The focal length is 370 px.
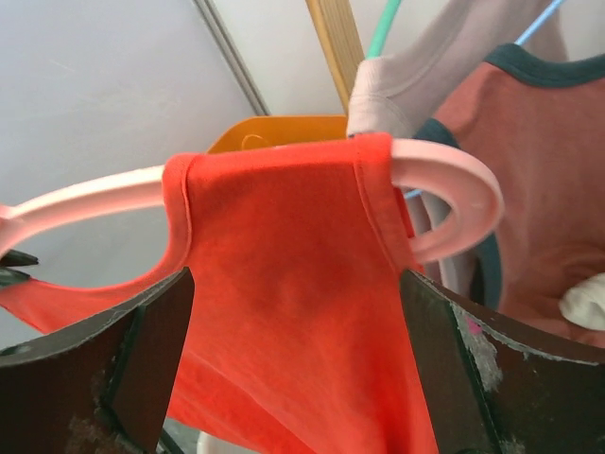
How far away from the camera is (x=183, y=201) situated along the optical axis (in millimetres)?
143

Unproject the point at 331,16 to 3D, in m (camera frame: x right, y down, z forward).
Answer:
(0.032, -0.220, 0.382)

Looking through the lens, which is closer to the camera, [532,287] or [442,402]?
[442,402]

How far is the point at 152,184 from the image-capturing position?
0.470 ft

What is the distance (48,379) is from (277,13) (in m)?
0.834

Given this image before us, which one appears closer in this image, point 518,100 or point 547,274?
point 518,100

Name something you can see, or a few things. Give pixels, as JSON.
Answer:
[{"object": "red strap", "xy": [284, 283]}]

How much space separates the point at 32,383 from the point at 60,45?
81.3 centimetres

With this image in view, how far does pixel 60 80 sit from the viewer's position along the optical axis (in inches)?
26.93

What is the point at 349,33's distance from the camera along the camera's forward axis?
1.336 ft

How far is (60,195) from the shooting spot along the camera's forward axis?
160 millimetres

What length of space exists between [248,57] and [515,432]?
97.2cm

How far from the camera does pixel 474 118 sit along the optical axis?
0.754 feet

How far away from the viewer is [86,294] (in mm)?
261

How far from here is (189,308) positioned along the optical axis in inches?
5.73

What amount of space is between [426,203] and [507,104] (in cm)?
8.6

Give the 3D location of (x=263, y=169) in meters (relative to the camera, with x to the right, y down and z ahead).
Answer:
(-0.013, -0.021, 0.133)
